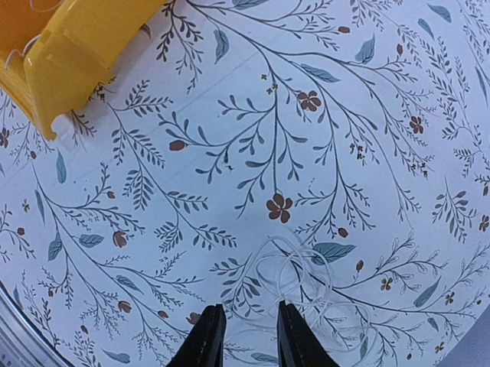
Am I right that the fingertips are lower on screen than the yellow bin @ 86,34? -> Yes.
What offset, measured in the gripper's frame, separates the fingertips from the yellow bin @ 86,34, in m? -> Left 0.091 metres; up 0.115 metres; forward 0.075 metres.
